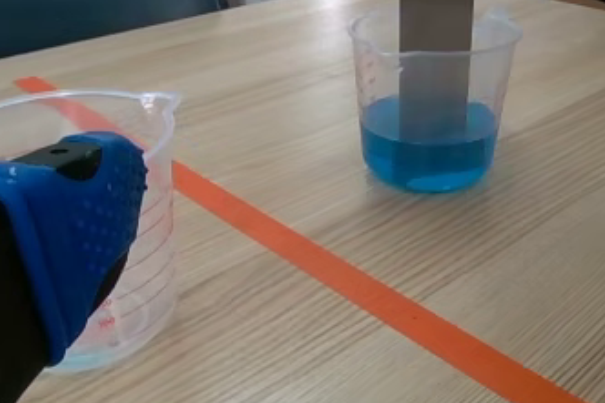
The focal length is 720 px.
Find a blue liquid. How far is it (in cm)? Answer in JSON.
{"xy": [447, 163], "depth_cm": 39.1}
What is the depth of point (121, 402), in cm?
26.3
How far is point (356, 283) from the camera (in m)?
0.328
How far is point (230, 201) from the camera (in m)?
0.396
